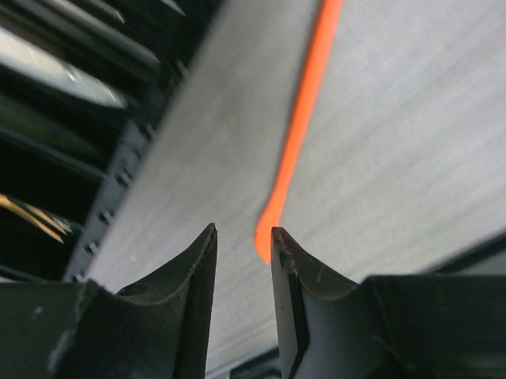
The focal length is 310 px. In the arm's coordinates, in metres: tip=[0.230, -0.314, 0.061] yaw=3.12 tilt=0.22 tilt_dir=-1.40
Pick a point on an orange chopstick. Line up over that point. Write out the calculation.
Orange chopstick: pixel (320, 46)
Spot straight below the gripper: (250, 175)
Offset right in the image ≈ 0.031 m
Offset up in the image ≈ 0.074 m
Image right, in the arm's axes = (cos(yaw), sin(yaw)) = (cos(3.12), sin(3.12)) = (-1.000, 0.022)
Image up, in the arm's axes = (-sin(yaw), cos(yaw)) = (-0.022, -1.000)
Move = offset right × image right + offset up × image up = 0.031 × (-1.000, 0.022) + 0.074 × (-0.022, -1.000) = (-0.033, -0.073) m
Goal = tip + move = (0.230, -0.314) + (-0.033, -0.073) = (0.197, -0.387) m
Length of the move = √((-0.033)² + (-0.073)²) = 0.080 m
Lined up before moving (within 0.02 m)? 0.080 ≥ 0.02, so no
